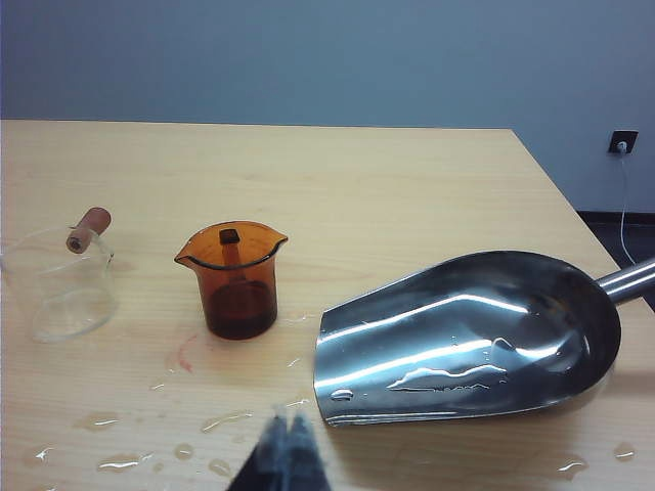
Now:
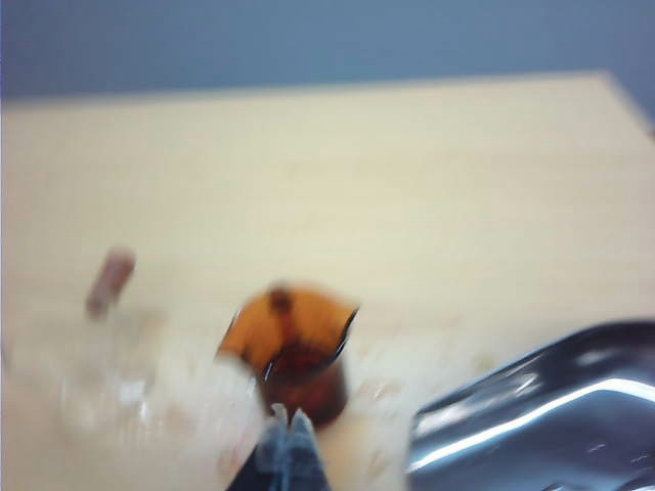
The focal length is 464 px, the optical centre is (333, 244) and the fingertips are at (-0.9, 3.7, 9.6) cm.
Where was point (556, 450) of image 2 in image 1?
[423, 336]
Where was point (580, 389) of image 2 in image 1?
[445, 298]
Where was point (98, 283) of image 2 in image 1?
[81, 222]
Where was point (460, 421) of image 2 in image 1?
[356, 318]
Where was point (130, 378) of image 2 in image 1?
[101, 302]
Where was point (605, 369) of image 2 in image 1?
[464, 286]
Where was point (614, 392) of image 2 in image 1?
[469, 301]
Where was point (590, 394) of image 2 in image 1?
[452, 302]
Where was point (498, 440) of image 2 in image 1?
[383, 329]
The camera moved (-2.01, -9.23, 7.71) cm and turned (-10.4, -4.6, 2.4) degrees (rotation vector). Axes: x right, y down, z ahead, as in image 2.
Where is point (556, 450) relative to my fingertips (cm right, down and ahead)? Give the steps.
Match in image 1: (423, 336)
Lens distortion: small
Without the rotation = (423, 336) rotated by (10.4, 4.6, -2.4) degrees = (462, 247)
Parallax in y = 247 - 450 = -203 px
Pixels from centre = 247 - 244 = 3 px
Depth = (focal length × move down - pixels from centre × move ahead) / parallax = (464 × (-9.23) - 3 × 7.71) / (-203) = (-4282.72 - 23.13) / (-203) = -4305.85 / (-203) = 21.2 cm
Right of the camera = (x - centre x) × depth / focal length = (556 - 333) × 21.2 / 464 = 10.2 cm
Down from the camera = (y - centre y) × depth / focal length = (450 - 244) × 21.2 / 464 = 9.4 cm
From the fingertips = (right, down, depth) - fingertips = (10.2, 9.4, 21.2) - (-0.9, 3.7, 9.6) = (11.1, 5.7, 11.6) cm
Is that point where the fingertips would close? no
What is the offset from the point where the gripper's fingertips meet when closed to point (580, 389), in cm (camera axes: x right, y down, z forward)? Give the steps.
Match in image 1: (445, 298)
Lens distortion: small
Without the rotation = (445, 298) rotated by (10.4, 4.6, -2.4) degrees = (485, 208)
Parallax in y = 208 - 389 = -181 px
Pixels from centre = 208 - 244 = -36 px
Depth = (focal length × move down - pixels from centre × move ahead) / parallax = (464 × (-9.23) - (-36) × 7.71) / (-181) = (-4282.72 - (-277.56)) / (-181) = -4005.16 / (-181) = 22.1 cm
Right of the camera = (x - centre x) × depth / focal length = (580 - 333) × 22.1 / 464 = 11.8 cm
Down from the camera = (y - centre y) × depth / focal length = (389 - 244) × 22.1 / 464 = 6.9 cm
From the fingertips = (right, down, depth) - fingertips = (11.8, 6.9, 22.1) - (-0.9, 3.7, 9.6) = (12.7, 3.2, 12.5) cm
Is that point where the fingertips would close? no
